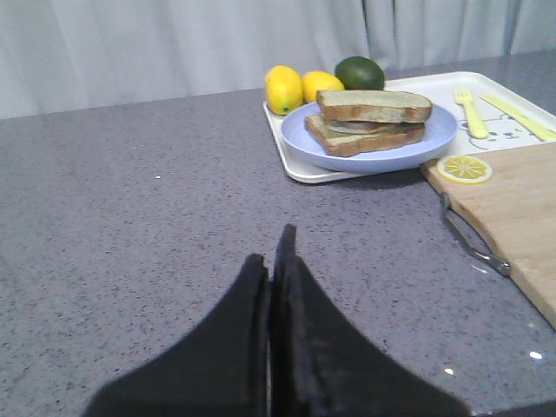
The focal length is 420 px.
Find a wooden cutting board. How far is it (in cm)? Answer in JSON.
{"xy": [510, 208], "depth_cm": 42.1}
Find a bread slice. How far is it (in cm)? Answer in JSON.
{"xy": [336, 143], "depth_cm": 52.0}
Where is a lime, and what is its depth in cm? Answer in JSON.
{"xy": [360, 73], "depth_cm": 66.4}
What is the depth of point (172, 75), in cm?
76.4
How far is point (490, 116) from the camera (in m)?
0.62
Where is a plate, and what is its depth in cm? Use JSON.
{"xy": [440, 126], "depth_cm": 55.2}
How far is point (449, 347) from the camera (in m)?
0.32
